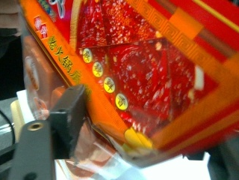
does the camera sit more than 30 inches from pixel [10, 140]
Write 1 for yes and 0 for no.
1
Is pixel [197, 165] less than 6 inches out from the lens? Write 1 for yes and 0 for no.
0
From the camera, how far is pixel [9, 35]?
I'd say 8.3 inches.
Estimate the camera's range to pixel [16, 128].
It's 15.9 inches away.
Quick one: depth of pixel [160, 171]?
The depth is 12.7 inches.
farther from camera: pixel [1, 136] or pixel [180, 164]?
Pixel [1, 136].
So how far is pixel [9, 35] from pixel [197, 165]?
Somewhere around 15.9 inches.
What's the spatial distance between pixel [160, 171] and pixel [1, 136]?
Around 53.5 inches, point to point.
